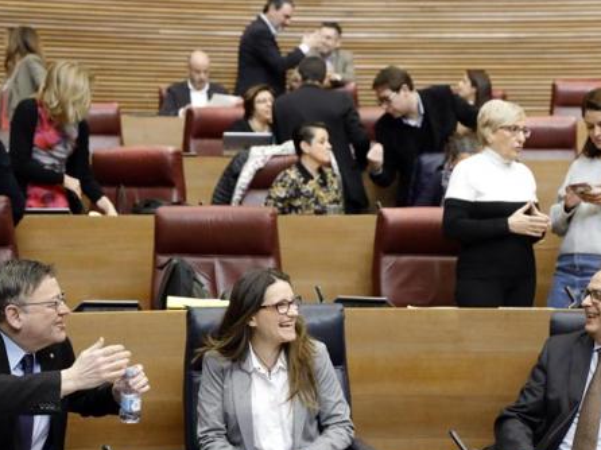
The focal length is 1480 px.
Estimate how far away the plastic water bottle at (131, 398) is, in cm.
344.8
